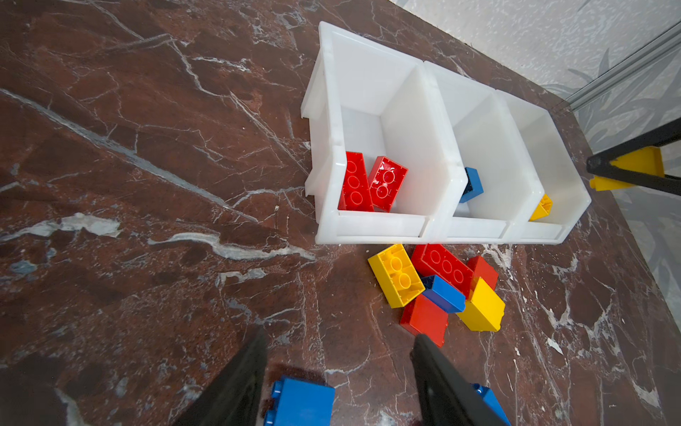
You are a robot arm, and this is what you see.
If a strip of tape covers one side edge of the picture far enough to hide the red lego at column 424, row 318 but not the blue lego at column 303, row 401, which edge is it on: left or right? Right.
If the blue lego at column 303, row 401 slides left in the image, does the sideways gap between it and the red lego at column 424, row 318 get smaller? No.
